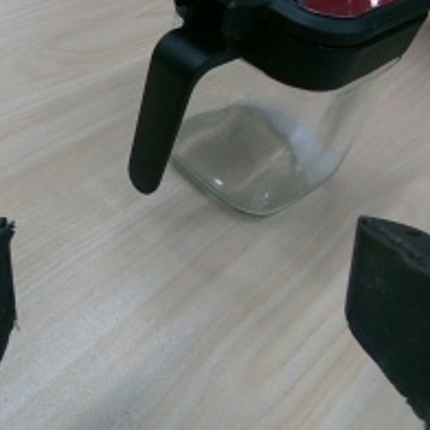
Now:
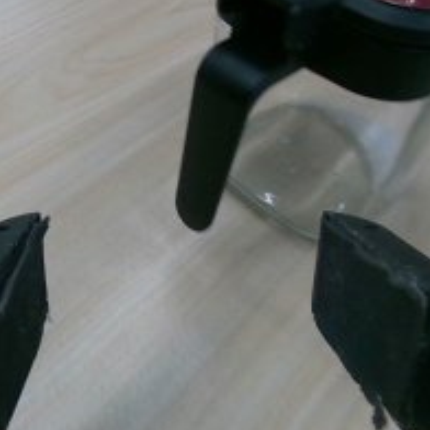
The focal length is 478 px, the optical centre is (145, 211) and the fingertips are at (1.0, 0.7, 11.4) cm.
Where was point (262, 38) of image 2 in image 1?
[206, 28]
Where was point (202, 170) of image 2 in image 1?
[151, 139]
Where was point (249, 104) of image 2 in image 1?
[193, 80]
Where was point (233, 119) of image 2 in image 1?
[179, 92]
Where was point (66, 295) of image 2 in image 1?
[27, 241]
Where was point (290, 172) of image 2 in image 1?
[230, 158]
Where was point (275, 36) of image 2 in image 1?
[216, 27]
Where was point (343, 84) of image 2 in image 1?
[270, 73]
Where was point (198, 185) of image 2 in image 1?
[147, 154]
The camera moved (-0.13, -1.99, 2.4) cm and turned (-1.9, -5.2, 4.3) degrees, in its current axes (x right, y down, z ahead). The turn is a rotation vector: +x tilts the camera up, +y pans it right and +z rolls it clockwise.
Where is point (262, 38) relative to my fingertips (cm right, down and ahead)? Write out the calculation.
Match in image 1: (206, 28)
Lens distortion: small
Corrected for the turn = (206, 28) rotated by (1.9, 5.2, -4.3) degrees = (237, 1)
Shift in y = 1 - 38 = -37 px
Pixels from centre = 1 - 211 = -210 px
Depth = (focal length * move down - pixels from centre * move ahead) / shift = (478 * (-1.99) - (-210) * 2.4) / (-37) = (-951.22 - (-504)) / (-37) = -447.22 / (-37) = 12.1 cm
Right of the camera = (x - centre x) * depth / focal length = (262 - 145) * 12.1 / 478 = 3.0 cm
Down from the camera = (y - centre y) * depth / focal length = (38 - 211) * 12.1 / 478 = -4.4 cm
Offset = (right, down, depth) - fingertips = (3.0, -4.4, 12.1) - (1.0, 0.7, 11.4) = (2.0, -5.1, 0.7) cm
Between the fingers? no
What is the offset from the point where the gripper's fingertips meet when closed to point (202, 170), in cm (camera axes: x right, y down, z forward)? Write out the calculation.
Match in image 1: (151, 139)
Lens distortion: small
Corrected for the turn = (151, 139) rotated by (1.9, 5.2, -4.3) degrees = (189, 120)
Shift in y = 120 - 170 = -50 px
Pixels from centre = 120 - 211 = -91 px
Depth = (focal length * move down - pixels from centre * move ahead) / shift = (478 * (-1.99) - (-91) * 2.4) / (-50) = (-951.22 - (-218.4)) / (-50) = -732.82 / (-50) = 14.7 cm
Right of the camera = (x - centre x) * depth / focal length = (202 - 145) * 14.7 / 478 = 1.8 cm
Down from the camera = (y - centre y) * depth / focal length = (170 - 211) * 14.7 / 478 = -1.3 cm
Offset = (right, down, depth) - fingertips = (1.8, -1.3, 14.7) - (1.0, 0.7, 11.4) = (0.8, -2.0, 3.3) cm
Between the fingers? no
